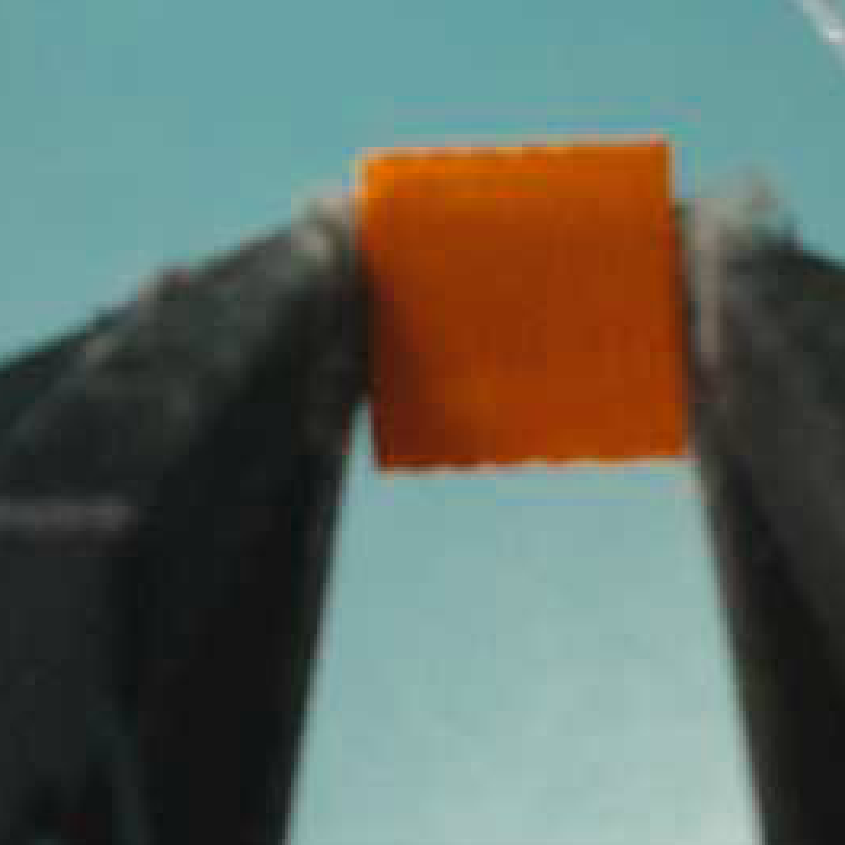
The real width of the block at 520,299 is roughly 2 cm.
